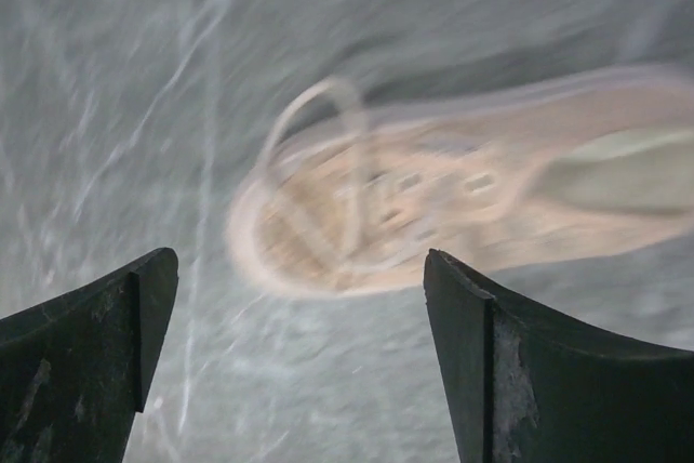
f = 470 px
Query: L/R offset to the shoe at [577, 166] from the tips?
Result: right 4.3 inches
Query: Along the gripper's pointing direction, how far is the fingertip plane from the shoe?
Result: 1.9 inches
